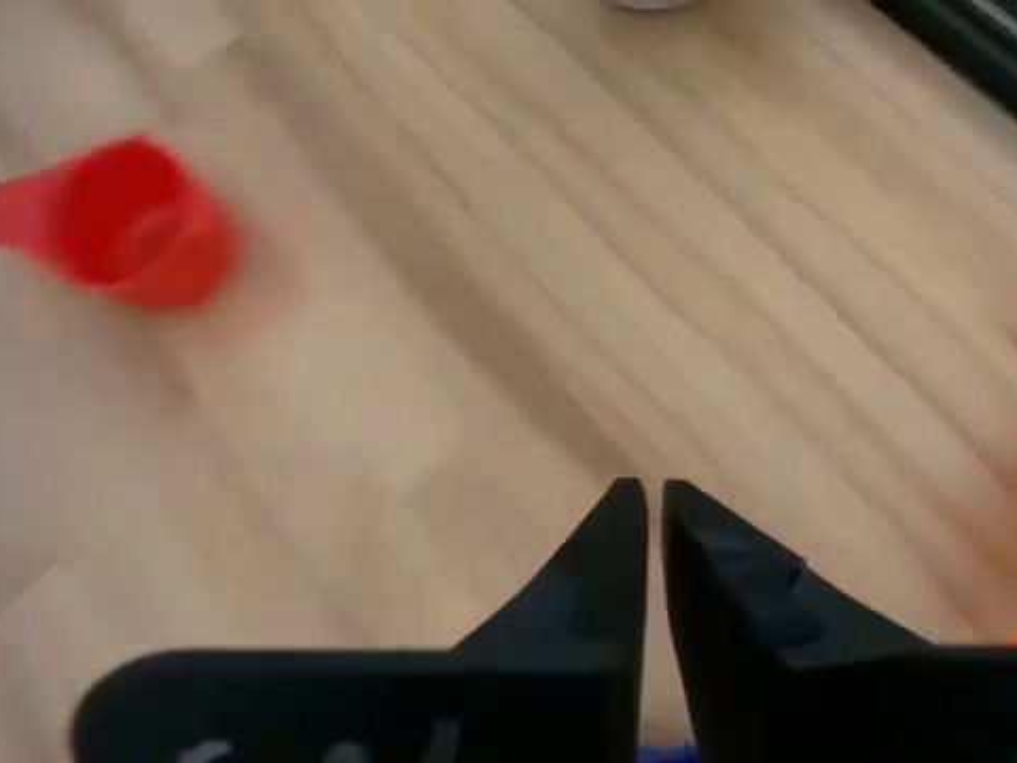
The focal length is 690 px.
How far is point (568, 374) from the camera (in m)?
0.320
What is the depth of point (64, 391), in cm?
34.0
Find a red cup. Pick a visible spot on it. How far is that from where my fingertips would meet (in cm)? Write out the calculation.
Where the fingertips would meet: at (659, 503), depth: about 10.9 cm
Red cup: at (113, 215), depth: about 33.6 cm
Ahead = object depth - fingertip depth = 33.6 - 10.9 = 22.7 cm
Right of the fingertips: about -24.8 cm
Down from the fingertips: about -10.3 cm
Straight-line distance = sqrt(ahead^2 + right^2 + down^2) = sqrt(22.7^2 + (-24.8)^2 + (-10.3)^2) = 35.2 cm
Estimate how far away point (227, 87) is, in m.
0.378
